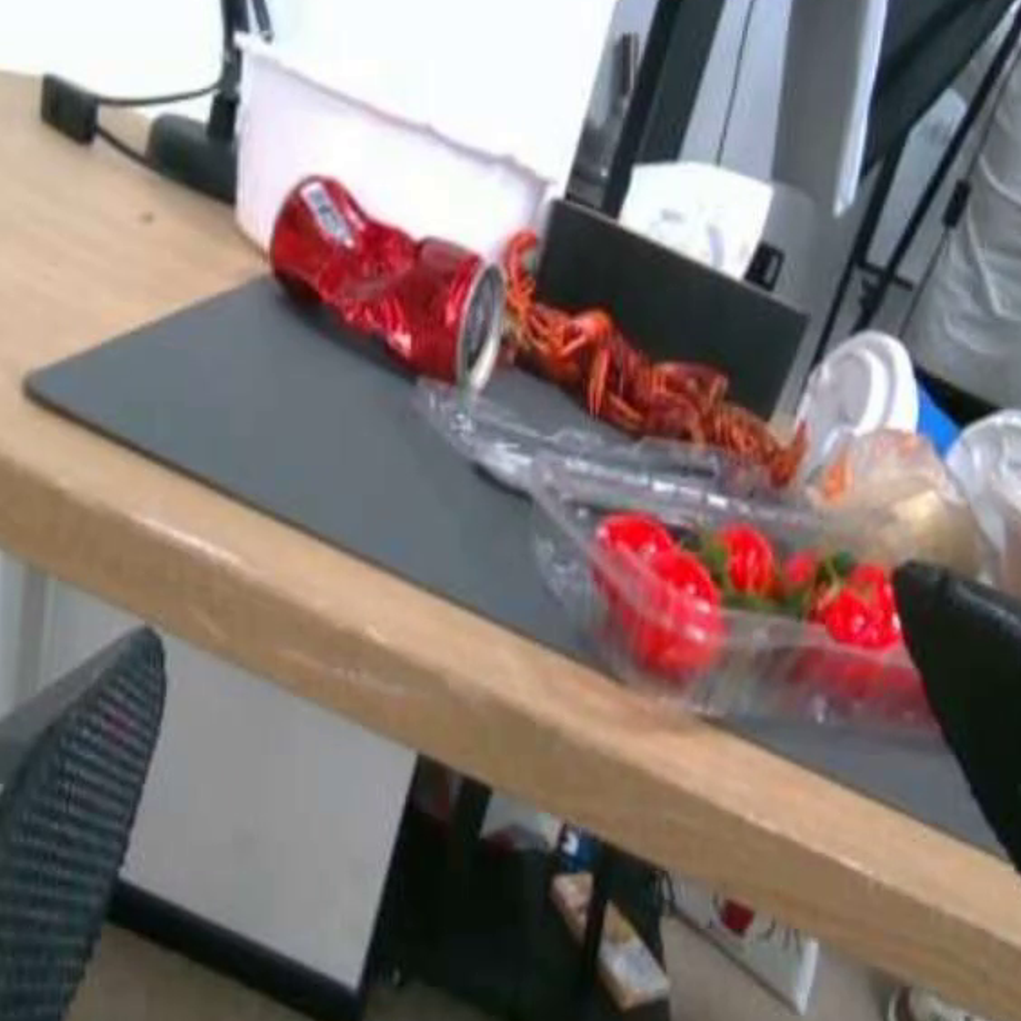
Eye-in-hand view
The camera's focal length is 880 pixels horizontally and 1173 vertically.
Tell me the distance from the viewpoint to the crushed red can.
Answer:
about 16.7 in
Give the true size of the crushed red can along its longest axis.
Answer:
about 5.0 in
